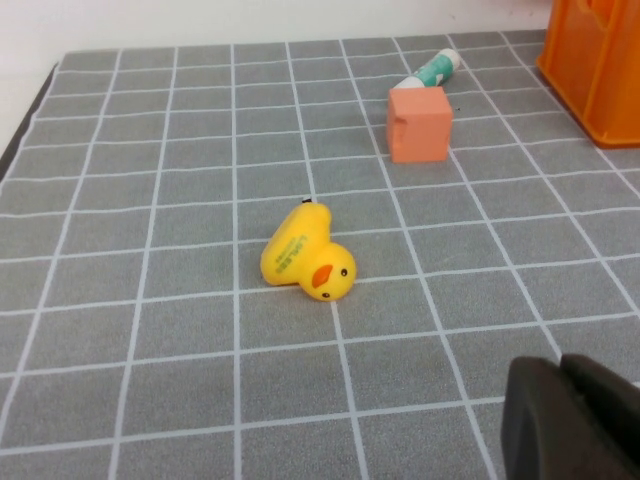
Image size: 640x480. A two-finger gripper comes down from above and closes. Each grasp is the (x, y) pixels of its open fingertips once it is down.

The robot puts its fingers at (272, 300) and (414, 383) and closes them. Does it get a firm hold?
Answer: No

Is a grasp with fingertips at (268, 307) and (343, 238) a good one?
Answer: Yes

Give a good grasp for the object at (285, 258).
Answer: [[239, 275], [375, 272]]

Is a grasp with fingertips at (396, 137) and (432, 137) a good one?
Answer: No

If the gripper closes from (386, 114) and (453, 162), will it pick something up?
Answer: Yes

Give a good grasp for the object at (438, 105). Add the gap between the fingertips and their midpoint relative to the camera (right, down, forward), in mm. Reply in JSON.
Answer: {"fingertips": [[371, 138], [457, 136]], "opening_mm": 59, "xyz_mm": [68, -77, 416]}

